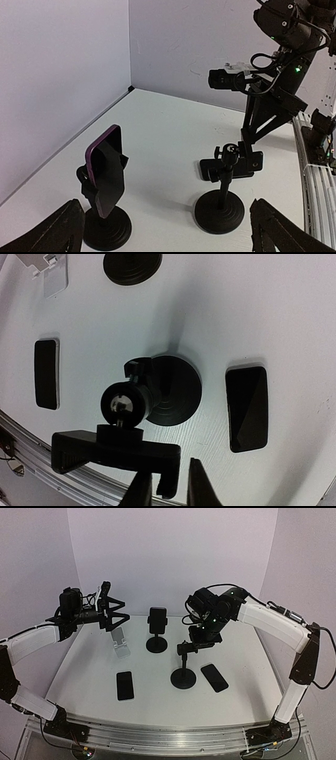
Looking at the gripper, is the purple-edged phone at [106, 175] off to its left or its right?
Left
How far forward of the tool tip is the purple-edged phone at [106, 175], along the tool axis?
5.4 inches
